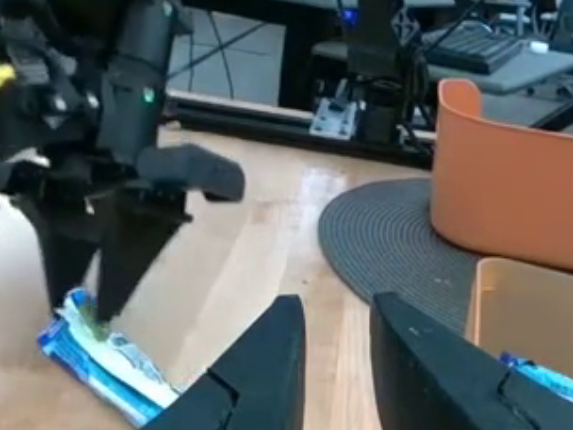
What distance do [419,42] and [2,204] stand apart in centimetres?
46.8

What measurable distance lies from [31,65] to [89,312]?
13.5 centimetres

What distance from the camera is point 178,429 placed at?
2.43 inches

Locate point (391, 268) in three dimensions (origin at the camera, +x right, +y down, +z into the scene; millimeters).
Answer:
(81, 42, 478)

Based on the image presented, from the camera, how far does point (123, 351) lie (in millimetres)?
320

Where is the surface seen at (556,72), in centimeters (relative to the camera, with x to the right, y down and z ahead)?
(50.3, -26.5, 113.5)

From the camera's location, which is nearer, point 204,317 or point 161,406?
point 161,406

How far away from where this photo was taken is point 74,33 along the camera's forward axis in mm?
322

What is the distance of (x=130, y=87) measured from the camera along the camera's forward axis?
0.330m

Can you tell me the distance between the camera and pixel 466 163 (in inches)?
19.38

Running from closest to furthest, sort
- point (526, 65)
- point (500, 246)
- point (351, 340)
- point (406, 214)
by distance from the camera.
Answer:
point (351, 340) → point (500, 246) → point (406, 214) → point (526, 65)

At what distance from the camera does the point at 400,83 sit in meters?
0.701

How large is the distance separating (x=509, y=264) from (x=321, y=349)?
4.92 inches

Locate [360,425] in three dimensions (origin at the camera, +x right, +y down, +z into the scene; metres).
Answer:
(0.039, 0.110, 0.322)

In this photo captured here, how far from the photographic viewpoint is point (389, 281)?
1.507 ft

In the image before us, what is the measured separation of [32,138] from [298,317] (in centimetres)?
25.3

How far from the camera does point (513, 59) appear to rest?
3.694ft

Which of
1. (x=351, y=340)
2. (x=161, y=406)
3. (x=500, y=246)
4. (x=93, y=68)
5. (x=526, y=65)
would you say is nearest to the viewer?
(x=161, y=406)

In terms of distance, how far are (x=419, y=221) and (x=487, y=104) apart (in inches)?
18.34

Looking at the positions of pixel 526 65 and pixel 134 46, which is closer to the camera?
pixel 134 46

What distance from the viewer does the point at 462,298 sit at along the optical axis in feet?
1.484

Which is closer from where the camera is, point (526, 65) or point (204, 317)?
point (204, 317)

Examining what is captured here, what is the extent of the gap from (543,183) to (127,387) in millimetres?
348
